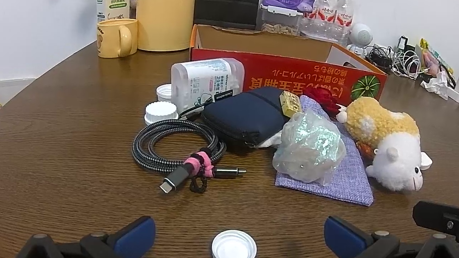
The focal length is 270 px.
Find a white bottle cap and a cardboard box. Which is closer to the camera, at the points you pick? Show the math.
White bottle cap: at (235, 249), depth ~ 17.4 cm
Cardboard box: at (290, 63), depth ~ 36.6 cm
Comparison: 17.4 < 36.6
Closer to the camera: white bottle cap
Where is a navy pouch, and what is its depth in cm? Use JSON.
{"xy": [246, 118], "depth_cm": 26.5}
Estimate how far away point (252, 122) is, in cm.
26.2
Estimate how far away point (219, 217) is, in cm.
20.5
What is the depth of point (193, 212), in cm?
20.6
